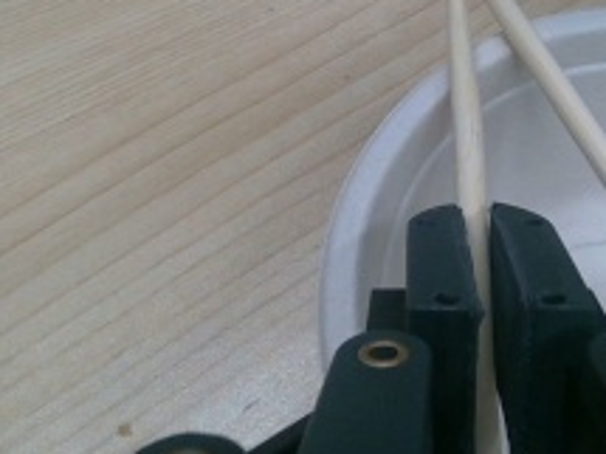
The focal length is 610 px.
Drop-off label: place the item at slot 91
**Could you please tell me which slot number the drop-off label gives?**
The drop-off label gives slot 91.

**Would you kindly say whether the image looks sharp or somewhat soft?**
The image looks somewhat soft, with slightly blurred edges and little fine detail.

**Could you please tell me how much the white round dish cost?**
I'm sorry, but the photo can't tell me what the dish cost.

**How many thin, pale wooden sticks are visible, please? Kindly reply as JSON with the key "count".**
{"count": 2}

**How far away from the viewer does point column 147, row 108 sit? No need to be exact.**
19 centimeters

